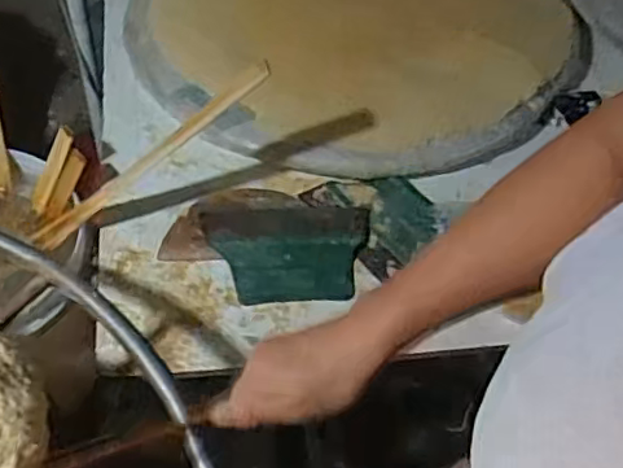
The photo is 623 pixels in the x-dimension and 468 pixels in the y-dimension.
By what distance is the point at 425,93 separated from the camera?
104.6 cm

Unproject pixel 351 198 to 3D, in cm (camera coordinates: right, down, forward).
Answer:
(4.9, -4.5, 92.4)

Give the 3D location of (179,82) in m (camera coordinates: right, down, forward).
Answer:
(-0.183, -0.210, 0.979)

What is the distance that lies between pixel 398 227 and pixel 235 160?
230 millimetres

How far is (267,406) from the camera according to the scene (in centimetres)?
51.1

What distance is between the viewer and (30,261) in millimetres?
644

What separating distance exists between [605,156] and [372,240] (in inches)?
18.28

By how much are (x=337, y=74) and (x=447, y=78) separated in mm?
168

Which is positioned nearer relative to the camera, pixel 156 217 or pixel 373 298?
pixel 373 298

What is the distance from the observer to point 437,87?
1.053m

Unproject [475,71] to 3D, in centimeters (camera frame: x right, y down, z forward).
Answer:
(23.7, -23.6, 106.8)

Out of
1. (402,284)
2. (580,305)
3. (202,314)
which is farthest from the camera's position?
(202,314)

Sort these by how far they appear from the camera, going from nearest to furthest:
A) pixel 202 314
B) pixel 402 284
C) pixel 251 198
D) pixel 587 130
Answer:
pixel 587 130 → pixel 402 284 → pixel 202 314 → pixel 251 198

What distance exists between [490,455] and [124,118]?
0.804 m

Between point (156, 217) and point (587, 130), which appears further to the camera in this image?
point (156, 217)

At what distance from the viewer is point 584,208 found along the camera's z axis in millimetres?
453

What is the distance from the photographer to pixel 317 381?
50.9 cm

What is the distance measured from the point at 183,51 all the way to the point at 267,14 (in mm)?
129

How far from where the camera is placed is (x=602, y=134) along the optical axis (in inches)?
17.77

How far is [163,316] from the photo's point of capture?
81.5 cm

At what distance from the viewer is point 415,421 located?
1316 mm

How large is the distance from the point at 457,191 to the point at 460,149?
0.176ft

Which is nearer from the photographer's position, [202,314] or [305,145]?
[202,314]
